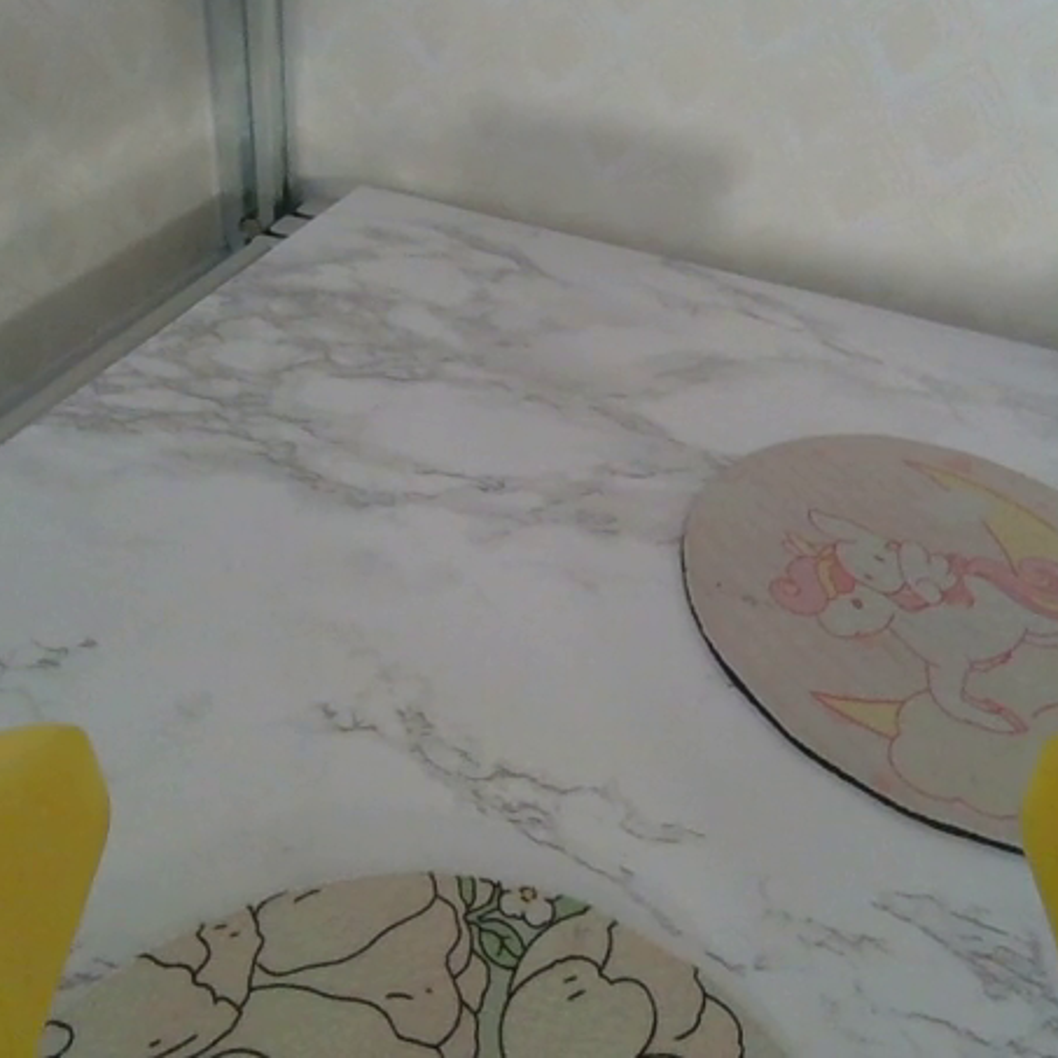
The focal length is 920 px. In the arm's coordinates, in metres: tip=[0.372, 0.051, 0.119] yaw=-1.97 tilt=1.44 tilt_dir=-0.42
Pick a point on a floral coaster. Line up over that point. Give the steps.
Floral coaster: at (391, 979)
Spot straight below the gripper: below the picture
Error right in the picture ≈ -0.019 m
Error up in the picture ≈ 0.028 m
Picture right, in the arm's axes = (cos(yaw), sin(yaw)) = (cos(-1.97), sin(-1.97)) = (-0.389, -0.921)
Picture up, in the arm's axes = (-sin(yaw), cos(yaw)) = (0.921, -0.389)
Move = error right × picture right + error up × picture up = -0.019 × (-0.389, -0.921) + 0.028 × (0.921, -0.389) = (0.033, 0.007) m
Goal = tip + move = (0.372, 0.051) + (0.033, 0.007) = (0.405, 0.058) m
Distance to move = √(0.033² + 0.007²) = 0.034 m
Lined up before moving (within 0.02 m)? 0.034 ≥ 0.02, so no
